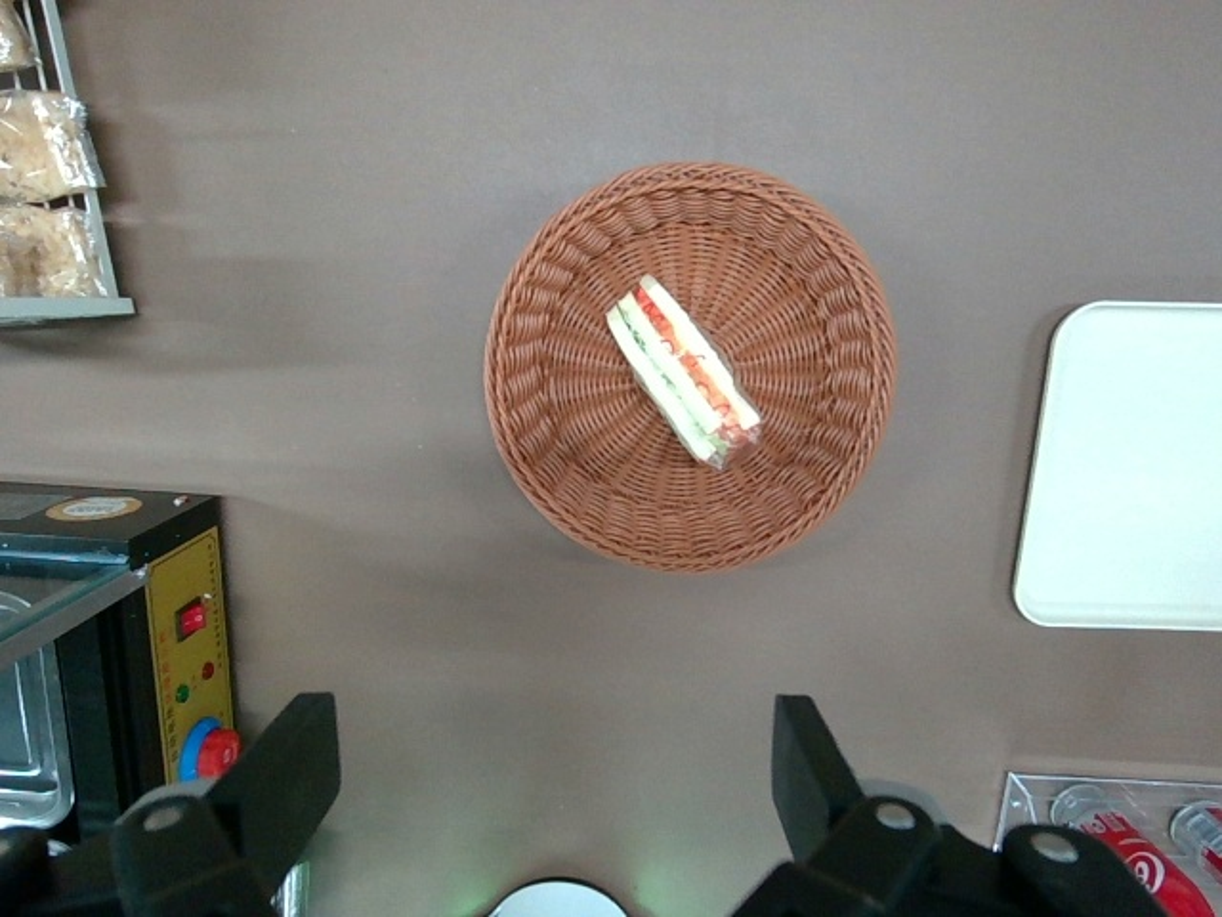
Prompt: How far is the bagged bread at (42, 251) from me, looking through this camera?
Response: It's 53.5 centimetres away.

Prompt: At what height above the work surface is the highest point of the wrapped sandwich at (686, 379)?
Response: Its top is 13.0 centimetres up.

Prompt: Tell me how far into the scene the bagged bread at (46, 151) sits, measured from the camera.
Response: The depth is 52.4 centimetres.

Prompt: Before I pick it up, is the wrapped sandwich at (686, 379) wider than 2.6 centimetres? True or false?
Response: true

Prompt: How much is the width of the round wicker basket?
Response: Just about 29.1 centimetres.

